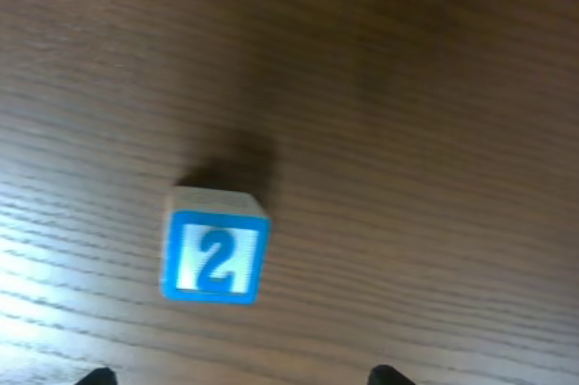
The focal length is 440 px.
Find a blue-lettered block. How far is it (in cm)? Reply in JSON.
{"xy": [218, 223], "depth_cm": 13.0}
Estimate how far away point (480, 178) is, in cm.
17.4
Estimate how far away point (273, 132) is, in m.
0.154
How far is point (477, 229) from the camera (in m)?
0.182
